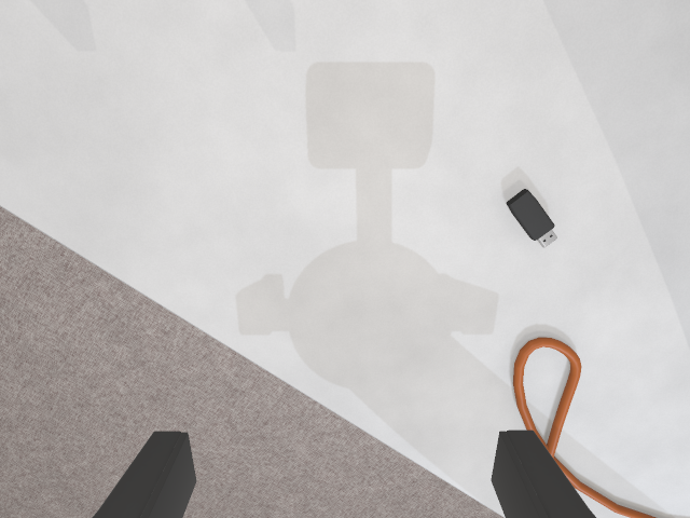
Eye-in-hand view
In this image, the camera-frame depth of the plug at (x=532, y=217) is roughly 0.20 metres.
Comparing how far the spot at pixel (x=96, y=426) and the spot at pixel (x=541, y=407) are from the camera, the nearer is the spot at pixel (x=541, y=407).
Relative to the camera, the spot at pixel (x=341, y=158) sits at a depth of 0.19 metres.
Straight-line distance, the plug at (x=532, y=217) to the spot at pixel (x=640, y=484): 0.21 metres.
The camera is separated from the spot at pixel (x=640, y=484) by 0.26 metres.
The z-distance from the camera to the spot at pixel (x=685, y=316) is 0.22 metres.
